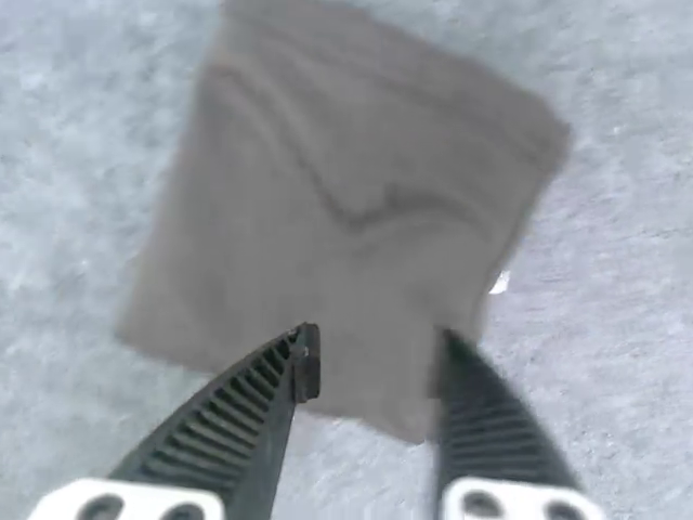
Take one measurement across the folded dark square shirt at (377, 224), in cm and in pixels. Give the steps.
Physical size ≈ 18.8 cm
Endpoints: (175, 155), (502, 268)
Size in the image = √((502 − 175)² + (268 − 155)²) = 346 px
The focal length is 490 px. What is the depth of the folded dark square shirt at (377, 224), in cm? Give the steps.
Depth = focal length × physical size ÷ size in the image = 490 × 18.8 ÷ 346 = 26.6 cm
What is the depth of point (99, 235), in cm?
23.8
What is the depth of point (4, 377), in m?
0.24
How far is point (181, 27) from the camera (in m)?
0.23
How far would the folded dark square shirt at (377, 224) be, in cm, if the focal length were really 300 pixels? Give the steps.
Depth = focal length × physical size ÷ size in the image = 300 × 18.8 ÷ 346 = 16.3 cm
